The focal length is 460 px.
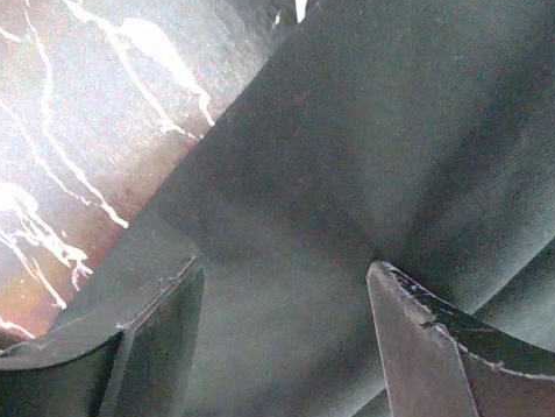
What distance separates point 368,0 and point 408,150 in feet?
0.137

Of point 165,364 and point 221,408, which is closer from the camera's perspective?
point 165,364

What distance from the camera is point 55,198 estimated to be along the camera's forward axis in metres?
0.181

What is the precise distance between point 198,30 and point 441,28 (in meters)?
0.063

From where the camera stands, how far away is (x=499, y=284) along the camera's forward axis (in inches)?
5.47

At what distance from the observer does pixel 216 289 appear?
18.0 centimetres

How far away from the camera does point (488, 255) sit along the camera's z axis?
133mm

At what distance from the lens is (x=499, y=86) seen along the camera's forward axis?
0.111m

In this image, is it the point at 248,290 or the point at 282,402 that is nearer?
the point at 248,290

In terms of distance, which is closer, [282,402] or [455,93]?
[455,93]

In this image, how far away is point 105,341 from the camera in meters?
0.080

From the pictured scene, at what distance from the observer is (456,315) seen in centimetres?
9.7

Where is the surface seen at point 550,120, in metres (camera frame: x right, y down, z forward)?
(0.069, -0.022, 0.111)

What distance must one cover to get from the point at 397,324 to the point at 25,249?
17.1 centimetres

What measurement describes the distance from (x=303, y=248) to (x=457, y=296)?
0.053m

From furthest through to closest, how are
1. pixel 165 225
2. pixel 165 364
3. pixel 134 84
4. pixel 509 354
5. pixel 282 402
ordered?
pixel 282 402 > pixel 165 225 > pixel 134 84 > pixel 165 364 > pixel 509 354

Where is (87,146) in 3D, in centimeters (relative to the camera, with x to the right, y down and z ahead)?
(-6.6, -2.2, 16.0)

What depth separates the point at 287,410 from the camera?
0.212 meters

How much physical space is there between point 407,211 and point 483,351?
6.6 centimetres

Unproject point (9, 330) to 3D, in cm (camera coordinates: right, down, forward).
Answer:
(-15.0, 6.8, 25.5)

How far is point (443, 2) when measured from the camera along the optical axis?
104 millimetres

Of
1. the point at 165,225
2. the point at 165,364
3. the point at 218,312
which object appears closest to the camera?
the point at 165,364
